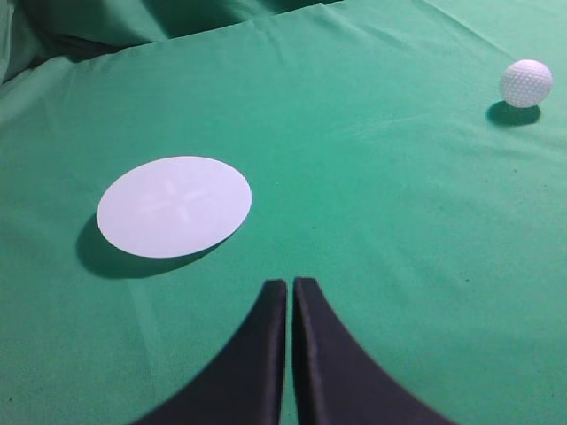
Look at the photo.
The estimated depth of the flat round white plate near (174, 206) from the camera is 34.3 centimeters.
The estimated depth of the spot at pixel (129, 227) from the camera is 32.7 centimeters.
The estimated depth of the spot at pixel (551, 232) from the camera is 28.0 centimeters.
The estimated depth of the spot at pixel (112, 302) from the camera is 28.9 centimeters.
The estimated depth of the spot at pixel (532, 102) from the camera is 37.2 centimeters.
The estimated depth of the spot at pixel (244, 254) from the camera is 30.5 centimeters.
